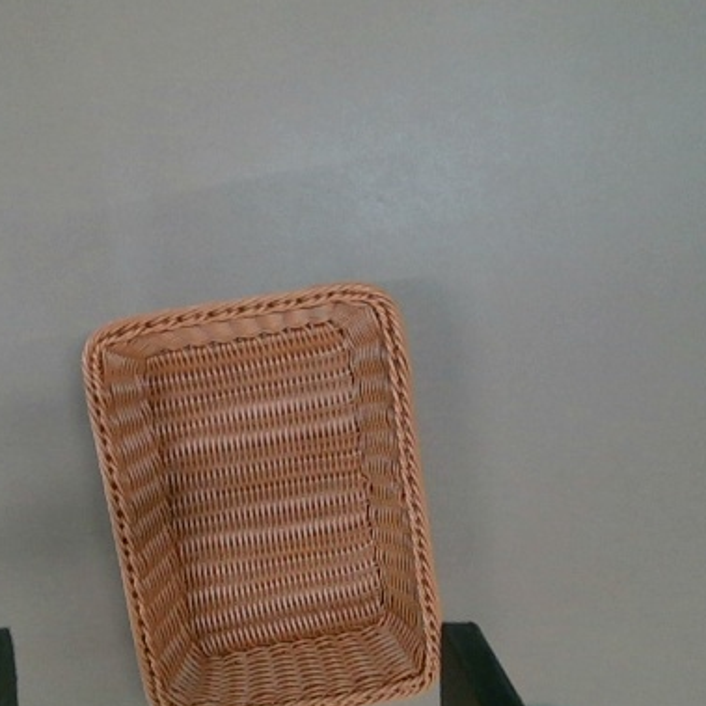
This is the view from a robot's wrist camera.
The basket @ (254, 420) lies roughly 44 centimeters from the fingertips.
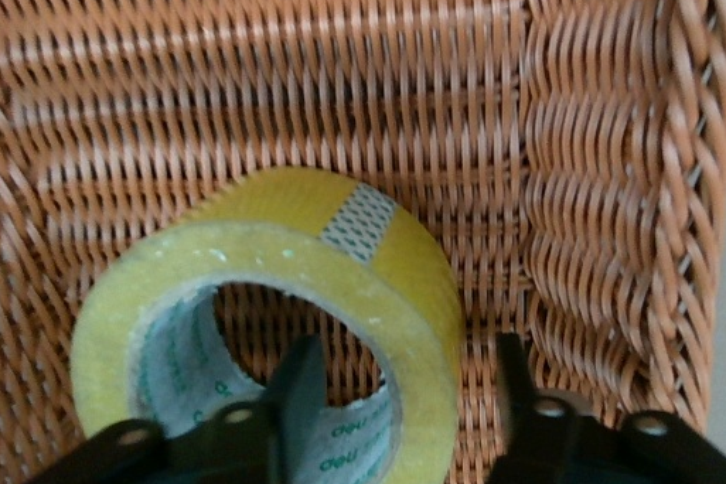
The basket @ (483, 19) lies roughly 10 centimeters from the fingertips.
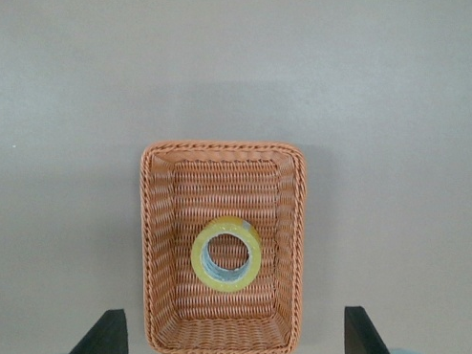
The tape @ (226, 280) lies roughly 44 centimeters from the fingertips.
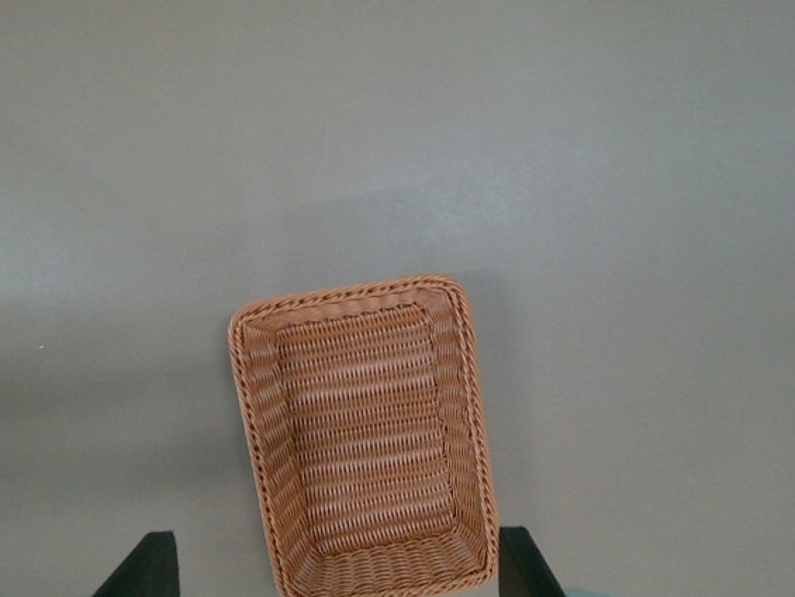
The basket @ (358, 376) lies roughly 44 centimeters from the fingertips.
